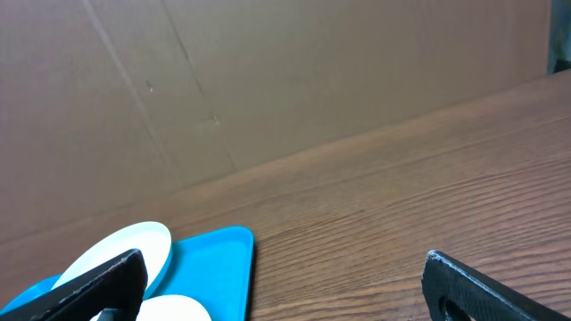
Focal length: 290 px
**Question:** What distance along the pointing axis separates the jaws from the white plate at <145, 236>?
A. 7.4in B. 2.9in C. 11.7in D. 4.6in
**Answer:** C

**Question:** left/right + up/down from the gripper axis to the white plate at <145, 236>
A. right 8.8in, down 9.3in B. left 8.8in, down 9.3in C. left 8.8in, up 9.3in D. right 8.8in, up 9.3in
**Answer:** B

